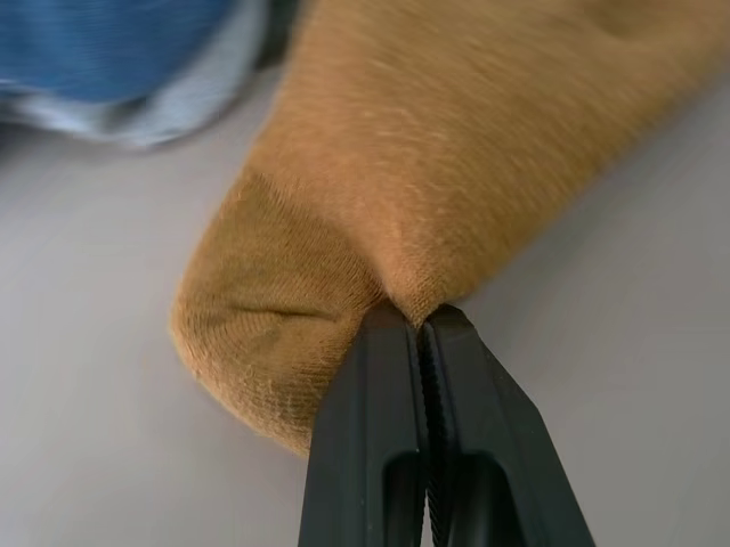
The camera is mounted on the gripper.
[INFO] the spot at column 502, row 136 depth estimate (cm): 8
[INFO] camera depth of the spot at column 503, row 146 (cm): 8
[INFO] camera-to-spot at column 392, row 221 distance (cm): 9
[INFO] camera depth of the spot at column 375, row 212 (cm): 9
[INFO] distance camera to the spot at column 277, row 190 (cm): 10
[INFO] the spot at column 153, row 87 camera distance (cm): 12
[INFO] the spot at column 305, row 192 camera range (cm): 10
